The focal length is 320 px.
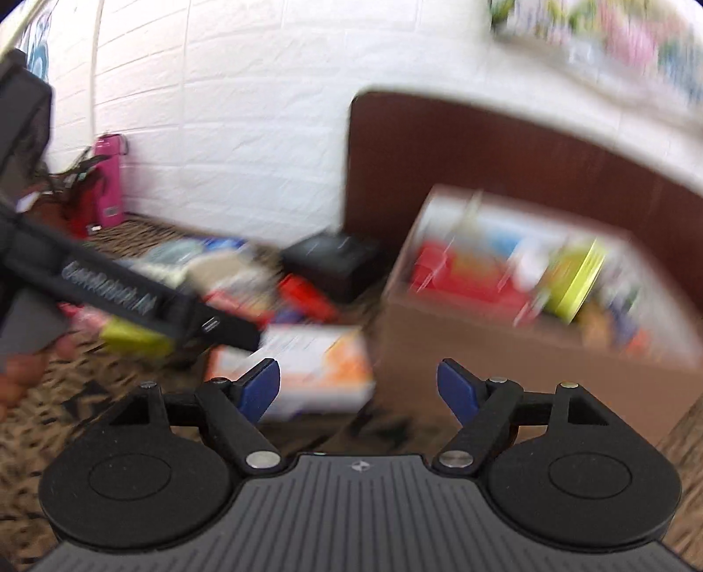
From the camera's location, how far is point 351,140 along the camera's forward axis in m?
0.410

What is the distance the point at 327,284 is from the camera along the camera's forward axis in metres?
0.365

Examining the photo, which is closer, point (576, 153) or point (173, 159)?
point (576, 153)

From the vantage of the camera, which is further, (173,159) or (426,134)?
(173,159)

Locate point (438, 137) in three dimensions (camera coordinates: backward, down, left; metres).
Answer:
(-0.375, -0.187, -0.100)

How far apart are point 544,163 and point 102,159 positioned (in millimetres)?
690

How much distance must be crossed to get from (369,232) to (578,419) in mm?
411

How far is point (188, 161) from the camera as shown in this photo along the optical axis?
50.6cm

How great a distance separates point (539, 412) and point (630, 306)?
10.46 inches

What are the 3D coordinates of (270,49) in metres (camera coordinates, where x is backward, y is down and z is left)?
(-0.381, -0.348, 0.128)

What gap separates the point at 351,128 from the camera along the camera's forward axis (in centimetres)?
40.2

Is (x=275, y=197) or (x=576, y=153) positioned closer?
(x=576, y=153)

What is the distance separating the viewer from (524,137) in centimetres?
34.0

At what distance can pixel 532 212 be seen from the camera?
0.377 meters

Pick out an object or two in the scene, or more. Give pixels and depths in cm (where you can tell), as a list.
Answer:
- pink bottle (108, 181)
- cardboard box (505, 352): 18.5 cm

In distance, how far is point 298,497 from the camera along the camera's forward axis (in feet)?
0.154

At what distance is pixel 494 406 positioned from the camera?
7.8 centimetres

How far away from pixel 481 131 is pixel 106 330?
0.457 m
